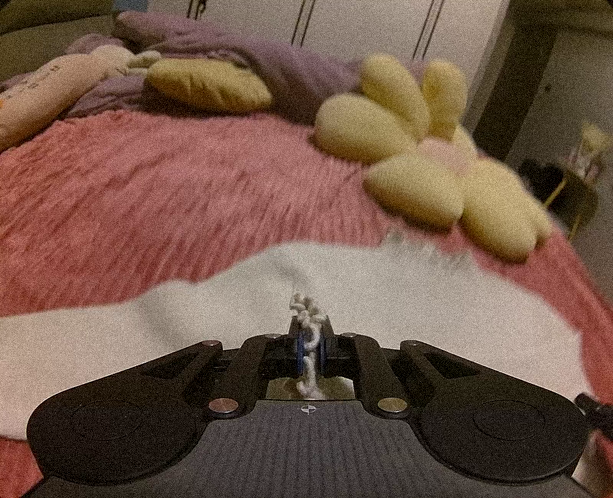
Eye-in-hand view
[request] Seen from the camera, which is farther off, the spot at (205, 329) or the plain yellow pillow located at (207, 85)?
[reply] plain yellow pillow located at (207, 85)
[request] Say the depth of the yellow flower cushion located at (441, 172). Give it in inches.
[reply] 15.4
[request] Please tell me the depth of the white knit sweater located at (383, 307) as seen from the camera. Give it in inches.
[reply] 9.3
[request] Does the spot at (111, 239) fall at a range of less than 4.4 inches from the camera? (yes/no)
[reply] No.
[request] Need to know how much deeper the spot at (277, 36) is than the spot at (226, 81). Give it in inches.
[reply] 41.0
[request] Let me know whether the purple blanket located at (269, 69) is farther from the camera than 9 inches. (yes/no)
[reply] Yes.
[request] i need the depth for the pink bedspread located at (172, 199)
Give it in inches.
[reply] 11.3
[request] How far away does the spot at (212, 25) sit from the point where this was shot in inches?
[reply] 26.3
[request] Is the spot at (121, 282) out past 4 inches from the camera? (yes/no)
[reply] Yes.
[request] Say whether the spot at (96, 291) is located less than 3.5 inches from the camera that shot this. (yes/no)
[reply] No.
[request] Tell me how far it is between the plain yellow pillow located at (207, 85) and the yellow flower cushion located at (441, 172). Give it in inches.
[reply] 17.9
